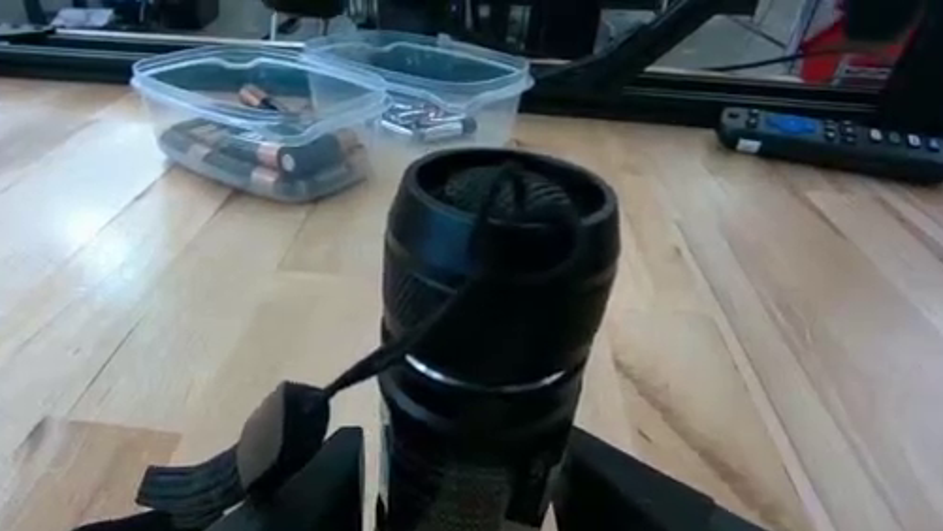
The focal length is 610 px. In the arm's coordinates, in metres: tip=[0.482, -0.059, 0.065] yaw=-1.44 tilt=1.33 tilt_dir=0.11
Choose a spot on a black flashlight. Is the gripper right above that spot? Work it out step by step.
Black flashlight: at (503, 215)
Going straight down, the gripper lands at: (459, 450)
Gap right in the image ≈ -0.003 m
Gap up in the image ≈ -0.020 m, after correcting for the viewing angle (in raw pixels, the point is above the landing spot)
Image right, in the arm's axes = (cos(yaw), sin(yaw)) = (cos(-1.44), sin(-1.44)) = (0.130, -0.991)
Image up, in the arm's axes = (-sin(yaw), cos(yaw)) = (0.991, 0.130)
Move = gap right * image right + gap up * image up = -0.003 * (0.130, -0.991) + (-0.020) * (0.991, 0.130) = (-0.020, 0.000) m
Goal = tip + move = (0.482, -0.059) + (-0.020, 0.000) = (0.462, -0.059) m
Length of the move = sqrt((-0.020)^2 + 0.000^2) = 0.02000 m
Lined up (within 0.02 m)? 0.02000 >= 0.02, so no
